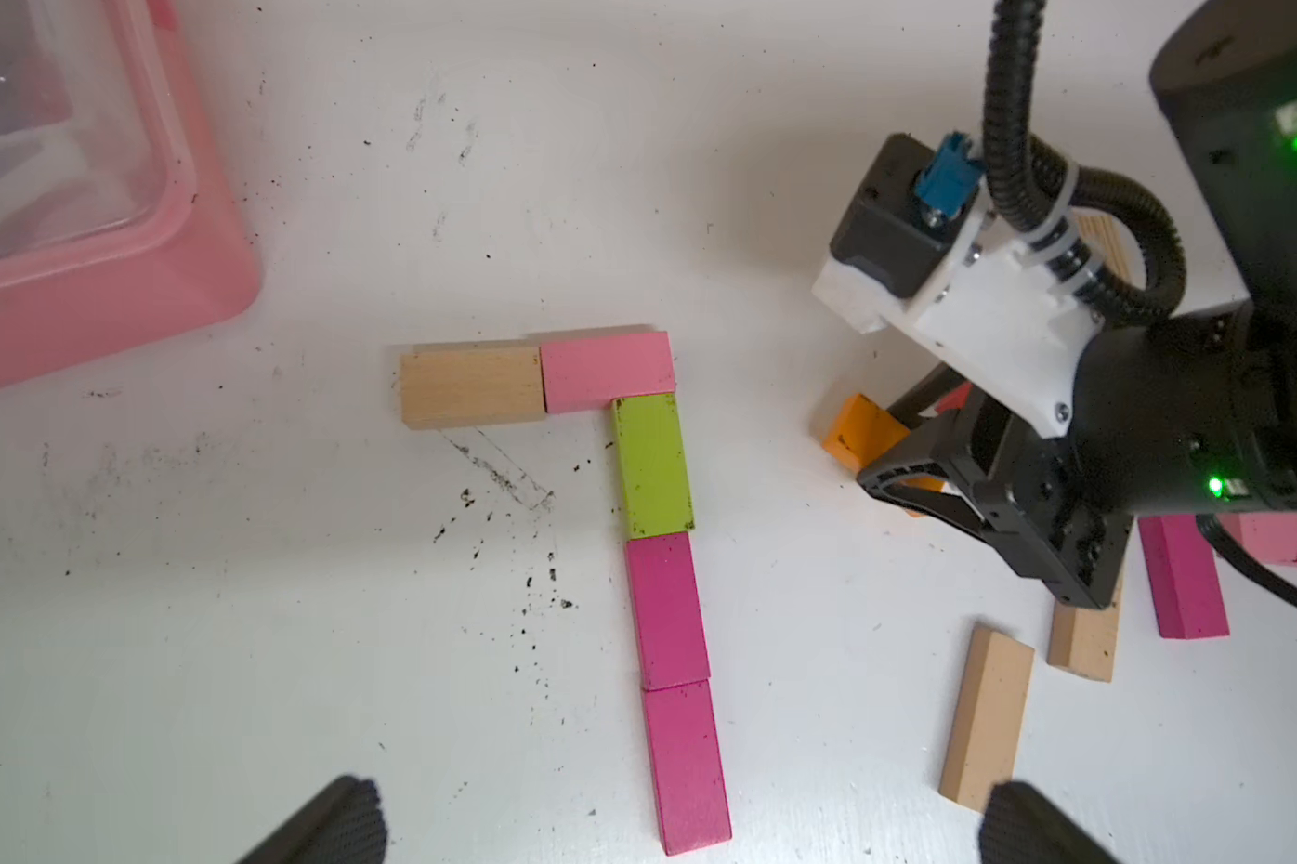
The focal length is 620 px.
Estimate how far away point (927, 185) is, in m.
0.18
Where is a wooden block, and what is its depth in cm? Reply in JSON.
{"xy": [995, 679], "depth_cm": 28.9}
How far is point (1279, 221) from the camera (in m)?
0.13
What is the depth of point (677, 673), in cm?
26.3
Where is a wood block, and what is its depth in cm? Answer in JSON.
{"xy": [661, 559], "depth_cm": 27.2}
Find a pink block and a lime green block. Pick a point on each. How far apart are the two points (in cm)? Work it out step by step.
Pink block: pixel (679, 710), depth ≈ 26.0 cm
Lime green block: pixel (648, 431), depth ≈ 28.1 cm
Gap across the image ≈ 11.1 cm
Depth gap = 28.1 - 26.0 = 2.1 cm
Total distance = sqrt(gap across the image^2 + depth gap^2) = sqrt(11.1^2 + 2.1^2) = 11.3 cm
